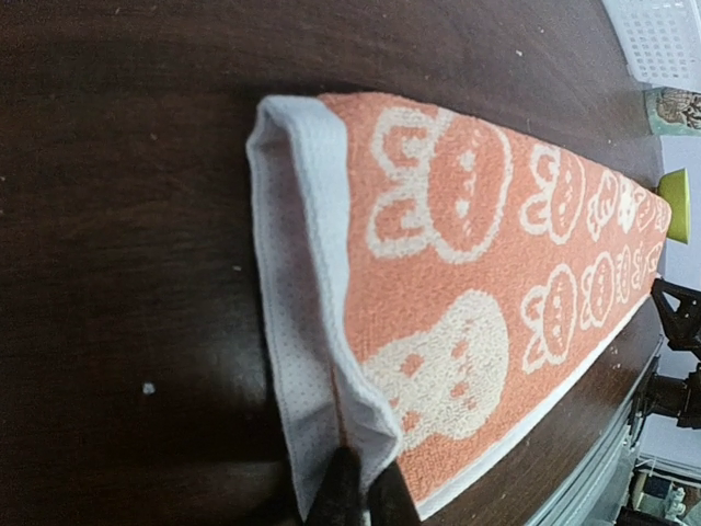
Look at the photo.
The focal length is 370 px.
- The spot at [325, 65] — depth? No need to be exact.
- The depth is 0.08m.
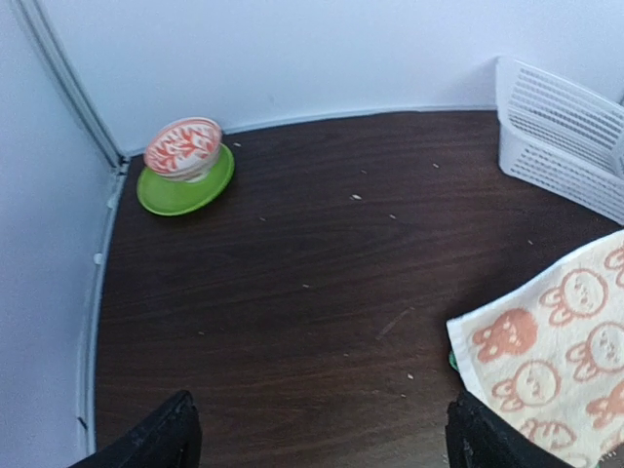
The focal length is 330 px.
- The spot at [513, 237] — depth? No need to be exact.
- The depth is 0.39m.
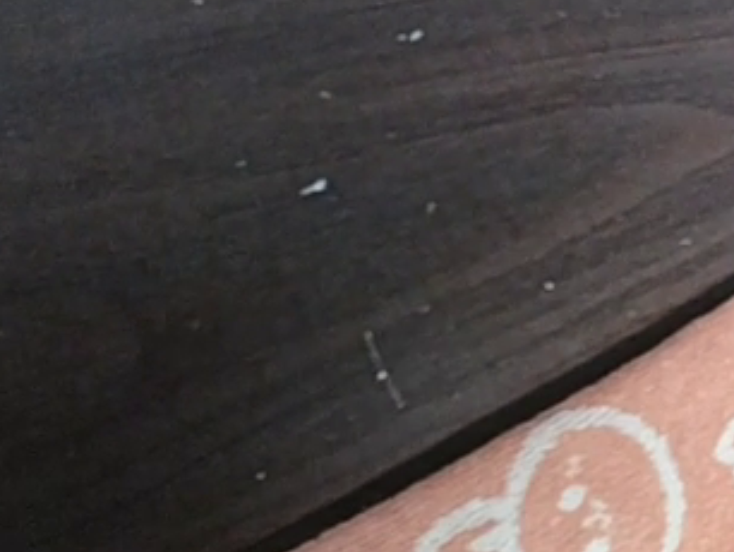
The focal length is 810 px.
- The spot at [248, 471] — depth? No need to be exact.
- The depth is 0.17m.
